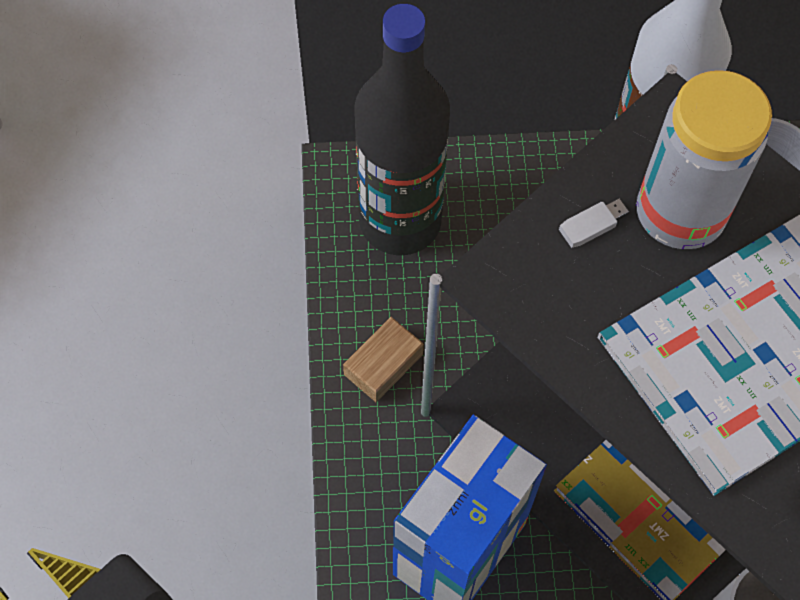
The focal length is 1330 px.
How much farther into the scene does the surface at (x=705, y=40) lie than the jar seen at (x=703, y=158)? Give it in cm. 23.2 cm
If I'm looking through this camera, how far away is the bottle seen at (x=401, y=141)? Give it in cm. 103.2 cm
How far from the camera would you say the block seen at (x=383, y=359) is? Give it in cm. 113.5 cm
